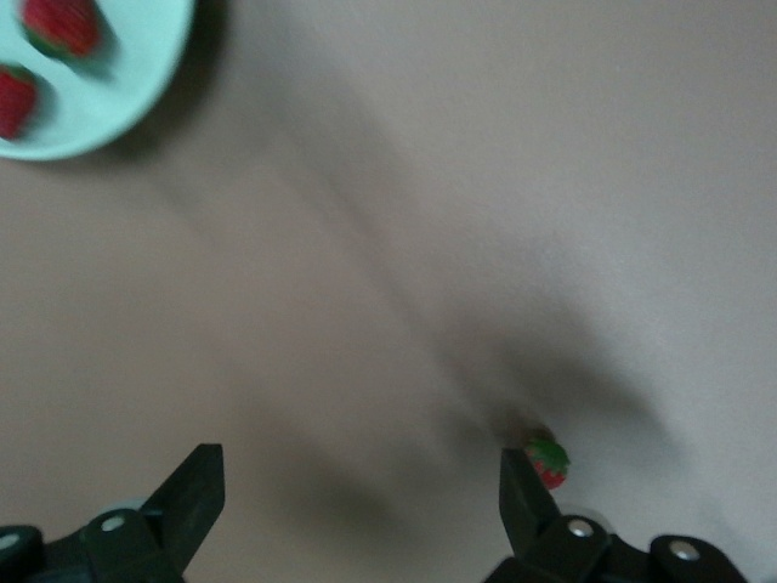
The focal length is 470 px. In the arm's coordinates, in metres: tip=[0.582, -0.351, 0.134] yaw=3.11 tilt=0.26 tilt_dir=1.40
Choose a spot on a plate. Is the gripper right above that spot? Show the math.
Plate: at (95, 97)
Spot straight below the gripper: (383, 324)
Gap right in the image ≈ -0.148 m
Gap up in the image ≈ 0.132 m
Image right, in the arm's axes = (cos(yaw), sin(yaw)) = (cos(3.11), sin(3.11)) = (-1.000, 0.032)
Image up, in the arm's axes = (-sin(yaw), cos(yaw)) = (-0.032, -1.000)
Move = gap right × image right + gap up × image up = -0.148 × (-1.000, 0.032) + 0.132 × (-0.032, -1.000) = (0.144, -0.137) m
New position = tip + move = (0.582, -0.351) + (0.144, -0.137) = (0.726, -0.488) m
Distance to move = √(0.144² + (-0.137)²) = 0.199 m
Lined up (within 0.02 m)? 0.199 ≥ 0.02, so no
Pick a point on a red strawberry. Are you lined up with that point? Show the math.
Red strawberry: at (61, 27)
Spot straight below the gripper: (383, 324)
Gap right in the image ≈ -0.145 m
Gap up in the image ≈ 0.161 m
Image right, in the arm's axes = (cos(yaw), sin(yaw)) = (cos(3.11), sin(3.11)) = (-1.000, 0.032)
Image up, in the arm's axes = (-sin(yaw), cos(yaw)) = (-0.032, -1.000)
Move = gap right × image right + gap up × image up = -0.145 × (-1.000, 0.032) + 0.161 × (-0.032, -1.000) = (0.140, -0.166) m
New position = tip + move = (0.582, -0.351) + (0.140, -0.166) = (0.722, -0.517) m
Distance to move = √(0.140² + (-0.166)²) = 0.217 m
Lined up (within 0.02 m)? 0.217 ≥ 0.02, so no
